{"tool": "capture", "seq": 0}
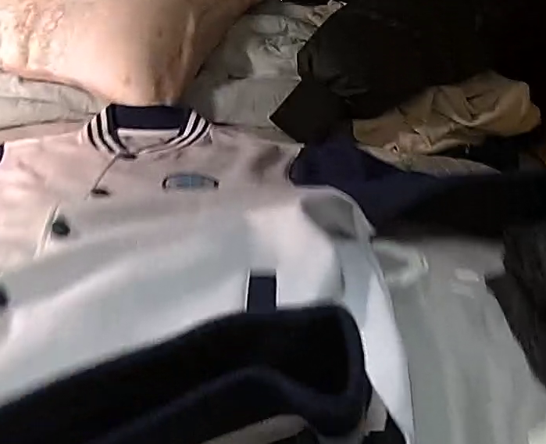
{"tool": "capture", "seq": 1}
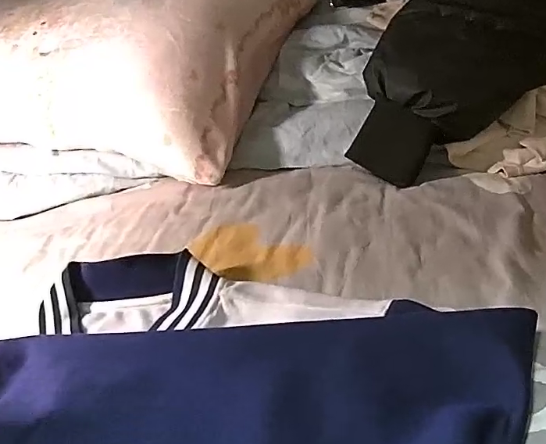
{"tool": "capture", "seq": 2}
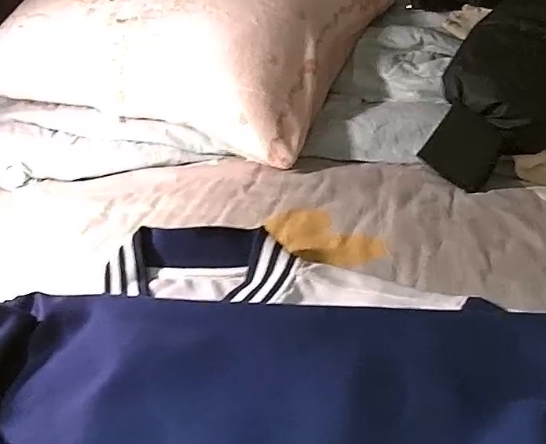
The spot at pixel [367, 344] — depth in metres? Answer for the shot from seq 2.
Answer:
approx. 0.297 meters
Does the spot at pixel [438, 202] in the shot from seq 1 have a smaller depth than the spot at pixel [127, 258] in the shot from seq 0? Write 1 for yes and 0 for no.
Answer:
0
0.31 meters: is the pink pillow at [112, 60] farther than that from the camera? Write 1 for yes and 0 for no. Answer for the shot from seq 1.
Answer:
1
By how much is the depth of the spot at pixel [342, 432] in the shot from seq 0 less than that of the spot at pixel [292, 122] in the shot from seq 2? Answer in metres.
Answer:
0.509 meters
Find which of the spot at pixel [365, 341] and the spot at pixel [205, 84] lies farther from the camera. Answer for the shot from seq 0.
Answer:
the spot at pixel [205, 84]
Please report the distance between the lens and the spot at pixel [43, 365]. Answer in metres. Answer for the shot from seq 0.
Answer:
approx. 0.227 meters
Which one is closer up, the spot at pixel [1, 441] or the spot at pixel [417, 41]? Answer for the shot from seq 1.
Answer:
the spot at pixel [1, 441]
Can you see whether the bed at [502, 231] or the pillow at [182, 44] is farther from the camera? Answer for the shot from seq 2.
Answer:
the pillow
